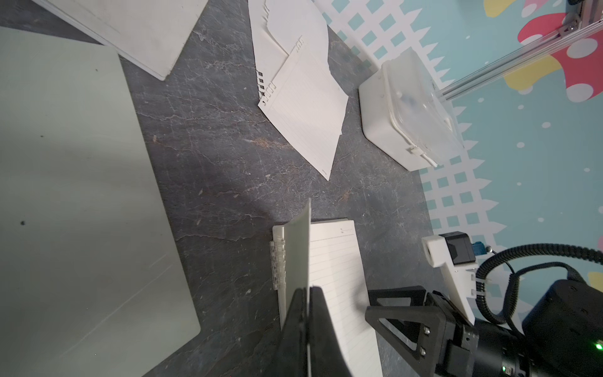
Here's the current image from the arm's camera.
Along the viewing direction, how far away is the spot at pixel [452, 30]? Give it in inches. Answer: 21.0in
Need depth of the spot at pixel [132, 91] from the camera. Give it in inches. Answer: 6.7in
distance from camera to the spot at pixel [177, 163]? Give it in inches. Answer: 7.1in
between the spot at pixel [248, 102] and the spot at pixel [431, 38] which is further from camera Answer: the spot at pixel [431, 38]
depth from camera for the spot at pixel [404, 176]
Give it in inches. Answer: 22.2in
